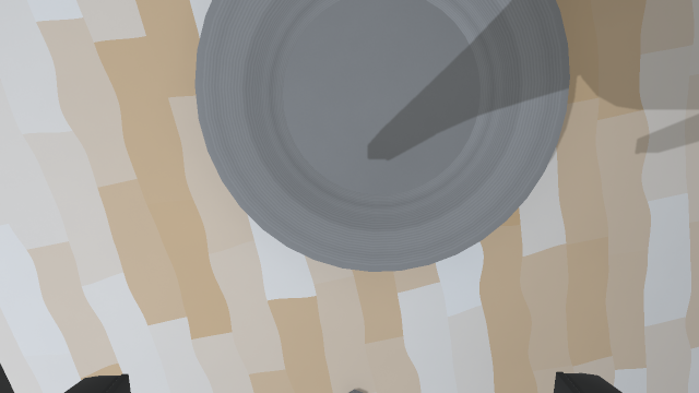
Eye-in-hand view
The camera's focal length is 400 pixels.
* **left-right and up-down from the gripper's centerline to the plate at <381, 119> (centimeters; positive means right and down):** +1.8, -5.6
* **left-right and up-down from the gripper's centerline to the spot at <178, 49> (centimeters; positive means right and down):** -7.6, -8.7
* **left-right and up-down from the gripper's centerline to the spot at <618, 44> (centimeters; use signs: + is right and down):** +13.3, -9.1
